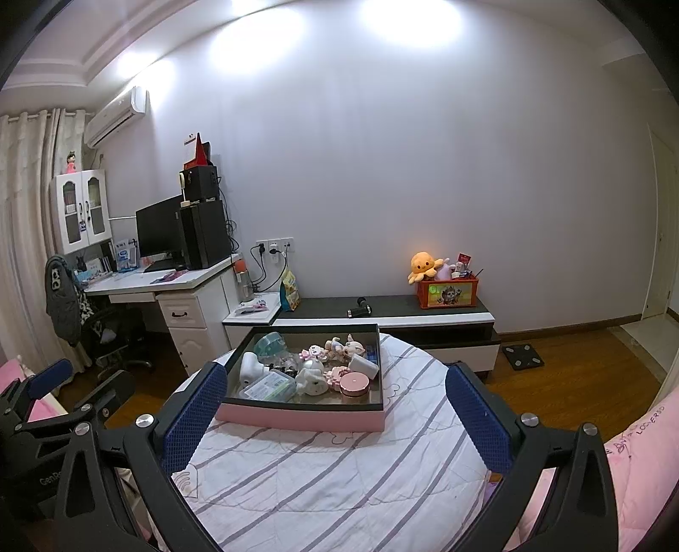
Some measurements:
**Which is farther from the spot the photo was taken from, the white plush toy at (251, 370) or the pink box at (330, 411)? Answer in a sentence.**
Of the white plush toy at (251, 370) and the pink box at (330, 411), the one farther from the camera is the white plush toy.

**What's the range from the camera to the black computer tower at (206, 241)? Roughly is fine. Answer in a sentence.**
The photo places the black computer tower at (206, 241) at a depth of 133 cm.

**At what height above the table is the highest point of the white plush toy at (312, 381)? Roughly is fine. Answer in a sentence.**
Measured up from the table, the highest point of the white plush toy at (312, 381) is at 5 cm.

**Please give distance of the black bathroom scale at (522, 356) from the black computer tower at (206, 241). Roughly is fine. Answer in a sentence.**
From the black bathroom scale at (522, 356) to the black computer tower at (206, 241) it is 210 cm.

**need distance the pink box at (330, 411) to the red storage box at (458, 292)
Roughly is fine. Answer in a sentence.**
The real-world distance between the pink box at (330, 411) and the red storage box at (458, 292) is approximately 119 cm.

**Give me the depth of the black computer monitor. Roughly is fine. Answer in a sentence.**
The camera depth at the black computer monitor is 149 cm.

